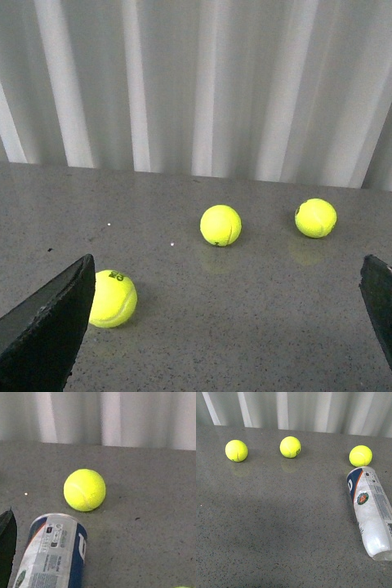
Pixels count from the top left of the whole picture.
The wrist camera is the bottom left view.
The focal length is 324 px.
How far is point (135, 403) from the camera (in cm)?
67.9
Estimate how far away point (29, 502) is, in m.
0.552
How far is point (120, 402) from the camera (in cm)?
66.2
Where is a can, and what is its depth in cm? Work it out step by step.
Position in the image: (48, 585)
Endpoints: (16, 574), (83, 584)
Size in the image = √((83 − 16)² + (584 − 574)²) = 68 px
Physical size ≈ 7.4 cm
Distance from the camera = focal length × physical size ÷ size in the image = 324 × 7.4 ÷ 68 = 35.3 cm
